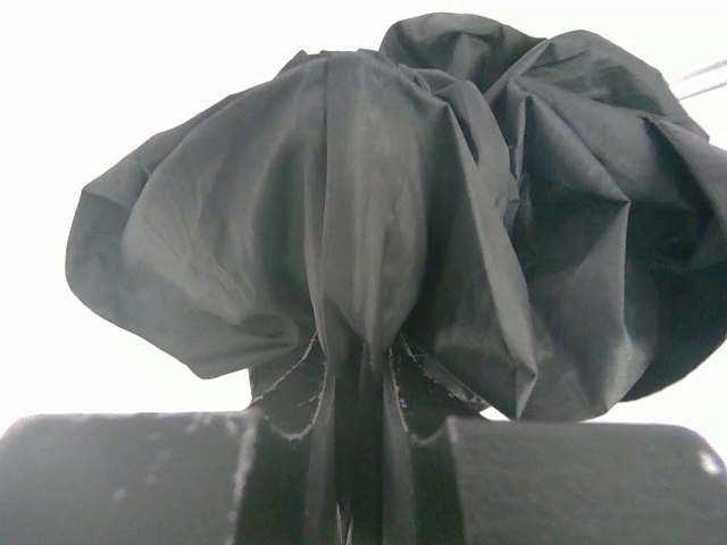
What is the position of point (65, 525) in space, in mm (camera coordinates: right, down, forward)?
(-19, 16, 28)

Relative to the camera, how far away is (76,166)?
1.327ft

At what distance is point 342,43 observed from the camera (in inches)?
20.13

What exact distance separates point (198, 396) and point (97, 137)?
0.27 m

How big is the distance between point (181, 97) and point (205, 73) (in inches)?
1.63

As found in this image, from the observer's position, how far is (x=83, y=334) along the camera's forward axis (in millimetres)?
385

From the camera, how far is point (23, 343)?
0.36 m

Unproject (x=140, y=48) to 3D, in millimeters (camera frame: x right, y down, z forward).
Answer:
(-226, -232, 449)

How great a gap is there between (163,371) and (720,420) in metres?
0.53

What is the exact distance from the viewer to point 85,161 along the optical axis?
0.41 meters

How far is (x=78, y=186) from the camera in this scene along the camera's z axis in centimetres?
40.2

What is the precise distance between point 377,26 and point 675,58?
1.086 ft

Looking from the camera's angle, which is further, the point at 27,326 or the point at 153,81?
the point at 153,81

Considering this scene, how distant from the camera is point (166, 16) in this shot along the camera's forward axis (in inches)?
18.33

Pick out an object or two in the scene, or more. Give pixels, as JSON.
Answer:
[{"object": "umbrella", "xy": [375, 227]}]

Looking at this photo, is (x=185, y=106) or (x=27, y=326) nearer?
(x=27, y=326)

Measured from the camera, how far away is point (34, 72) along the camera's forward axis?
392 millimetres
